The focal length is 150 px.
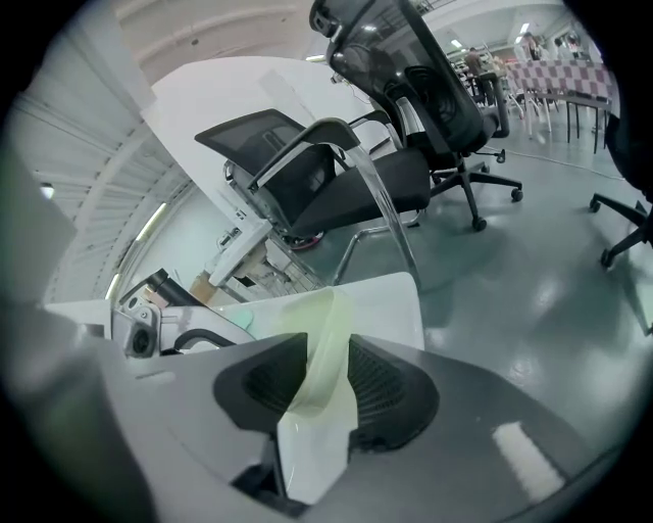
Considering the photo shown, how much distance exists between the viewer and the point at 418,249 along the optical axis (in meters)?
0.688

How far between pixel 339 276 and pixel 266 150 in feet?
2.326

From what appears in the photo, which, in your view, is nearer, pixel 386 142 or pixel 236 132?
pixel 236 132

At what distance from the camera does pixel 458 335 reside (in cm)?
37.3

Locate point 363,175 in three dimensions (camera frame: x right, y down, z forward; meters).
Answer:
(0.067, -0.162, 0.273)

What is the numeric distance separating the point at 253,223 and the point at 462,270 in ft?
3.778

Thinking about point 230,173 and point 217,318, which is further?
point 230,173

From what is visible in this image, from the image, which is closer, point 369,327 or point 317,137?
point 369,327

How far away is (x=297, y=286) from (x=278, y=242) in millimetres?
587

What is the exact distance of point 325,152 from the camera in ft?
2.164

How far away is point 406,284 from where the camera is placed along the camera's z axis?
0.122 meters

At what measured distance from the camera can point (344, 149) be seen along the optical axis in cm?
24.6

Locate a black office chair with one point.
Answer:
(337, 173)

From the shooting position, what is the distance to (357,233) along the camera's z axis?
1027 mm

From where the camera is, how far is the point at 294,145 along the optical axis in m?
0.270

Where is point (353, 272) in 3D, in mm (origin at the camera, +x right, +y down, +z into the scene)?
(138, 75, 862)

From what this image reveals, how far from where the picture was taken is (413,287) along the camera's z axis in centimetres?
11.8

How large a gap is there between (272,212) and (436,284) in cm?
127.9
